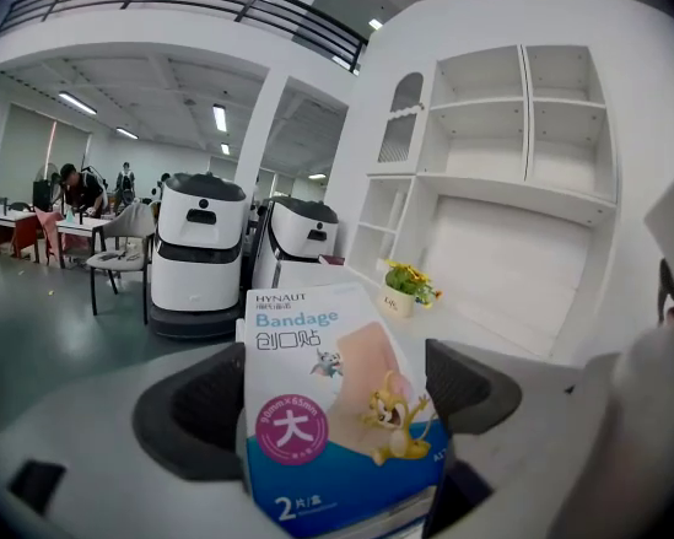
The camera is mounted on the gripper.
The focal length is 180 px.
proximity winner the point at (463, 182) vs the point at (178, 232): the point at (463, 182)
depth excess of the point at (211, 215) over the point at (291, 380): 0.830 metres
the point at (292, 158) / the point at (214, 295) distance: 4.297 metres
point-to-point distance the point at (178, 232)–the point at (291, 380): 1.169 metres
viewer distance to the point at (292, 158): 4.143 metres
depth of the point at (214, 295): 1.063 metres
